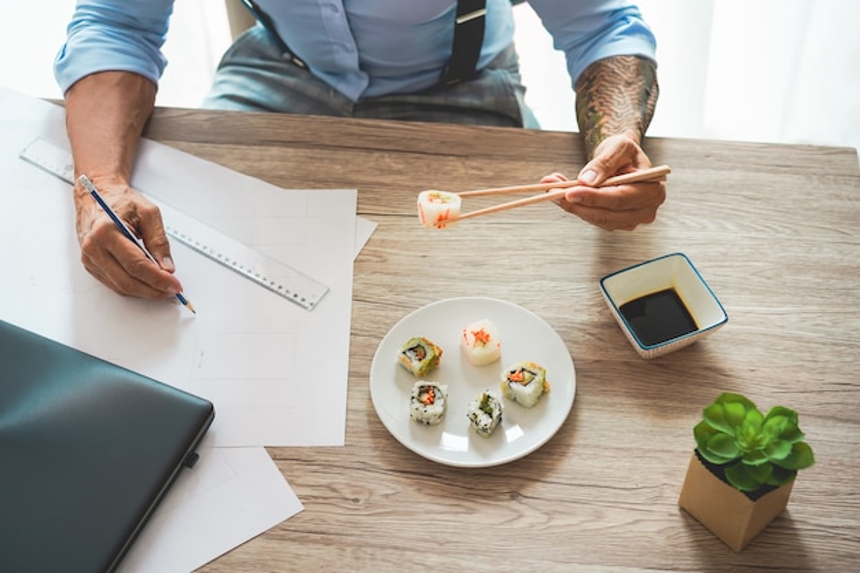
Which of the two, the transparent plastic ruler or the wooden chopstick at (555, 193), is bigger when measured along its longest axis?
(A) the transparent plastic ruler
(B) the wooden chopstick
(A)
Grasp planning: width of the white round plate?
(A) 466 mm
(B) 286 mm
(C) 108 mm
(D) 175 mm
(D)
What's the 3D distance the transparent plastic ruler at (199, 238) to the white round plate at (474, 382)?
(A) 220 mm
(B) 308 mm
(B)
